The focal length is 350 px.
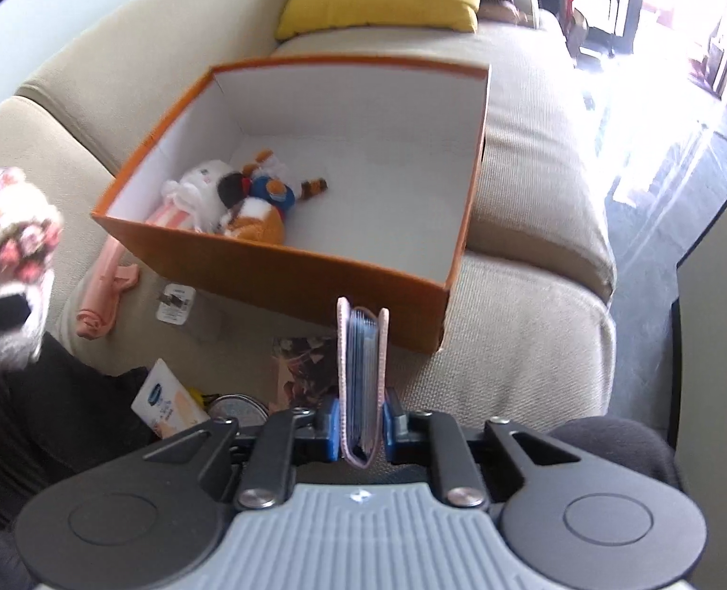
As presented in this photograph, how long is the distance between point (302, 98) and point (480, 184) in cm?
20.7

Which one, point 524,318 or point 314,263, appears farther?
point 524,318

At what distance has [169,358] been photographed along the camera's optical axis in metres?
0.30

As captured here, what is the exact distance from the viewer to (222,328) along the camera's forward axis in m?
0.30

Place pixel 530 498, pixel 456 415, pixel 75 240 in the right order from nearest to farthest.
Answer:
pixel 530 498, pixel 456 415, pixel 75 240

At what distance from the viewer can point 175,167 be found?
1.022 feet

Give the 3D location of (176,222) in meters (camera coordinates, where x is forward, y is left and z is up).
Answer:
(0.282, 0.167, 0.067)

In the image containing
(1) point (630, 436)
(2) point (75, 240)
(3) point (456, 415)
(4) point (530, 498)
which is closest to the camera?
(4) point (530, 498)

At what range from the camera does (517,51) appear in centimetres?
49.7

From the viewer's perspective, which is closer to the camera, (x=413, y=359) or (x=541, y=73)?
(x=413, y=359)

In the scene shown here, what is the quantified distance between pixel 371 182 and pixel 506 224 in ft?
0.46

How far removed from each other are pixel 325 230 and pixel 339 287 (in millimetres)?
136

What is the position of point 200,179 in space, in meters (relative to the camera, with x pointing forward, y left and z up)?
(0.291, 0.151, 0.109)

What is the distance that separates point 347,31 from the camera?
58.4cm

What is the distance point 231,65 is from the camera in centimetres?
30.1

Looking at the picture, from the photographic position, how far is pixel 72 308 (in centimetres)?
34.9

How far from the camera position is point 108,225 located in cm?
24.0

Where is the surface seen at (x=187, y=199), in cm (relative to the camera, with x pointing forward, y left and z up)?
(28.3, 15.8, 8.7)

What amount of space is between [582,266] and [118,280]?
0.50 metres

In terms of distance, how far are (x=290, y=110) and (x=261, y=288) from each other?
0.22 m

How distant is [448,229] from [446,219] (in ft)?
0.04

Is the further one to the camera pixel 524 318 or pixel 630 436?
pixel 524 318

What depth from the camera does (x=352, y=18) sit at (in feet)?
1.88
